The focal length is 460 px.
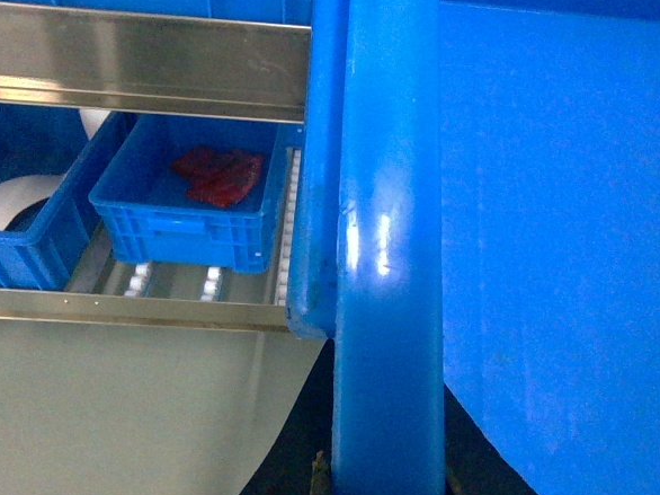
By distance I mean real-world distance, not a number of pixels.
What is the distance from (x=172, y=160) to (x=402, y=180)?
1126mm

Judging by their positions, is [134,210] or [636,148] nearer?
[636,148]

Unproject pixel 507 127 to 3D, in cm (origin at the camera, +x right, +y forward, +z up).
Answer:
(10.1, 25.9, 6.8)

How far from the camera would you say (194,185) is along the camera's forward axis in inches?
40.92

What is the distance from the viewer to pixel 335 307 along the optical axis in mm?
83

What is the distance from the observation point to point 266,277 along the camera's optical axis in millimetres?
933

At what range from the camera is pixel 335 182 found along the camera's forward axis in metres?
0.087

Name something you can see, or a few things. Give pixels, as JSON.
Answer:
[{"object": "small crate", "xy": [189, 202]}]

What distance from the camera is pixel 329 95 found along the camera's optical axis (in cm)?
9.3

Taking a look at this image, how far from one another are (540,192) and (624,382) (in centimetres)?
10.5

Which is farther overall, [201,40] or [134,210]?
[134,210]

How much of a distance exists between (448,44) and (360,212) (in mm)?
259

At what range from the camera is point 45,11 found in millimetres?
373

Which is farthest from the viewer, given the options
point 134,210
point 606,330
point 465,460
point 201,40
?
point 134,210

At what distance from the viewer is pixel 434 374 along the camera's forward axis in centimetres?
6.5

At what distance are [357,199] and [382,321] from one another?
0.064ft

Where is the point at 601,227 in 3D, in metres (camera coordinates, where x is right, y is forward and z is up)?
(0.147, 0.245, 0.011)

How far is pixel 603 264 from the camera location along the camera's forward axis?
0.240m
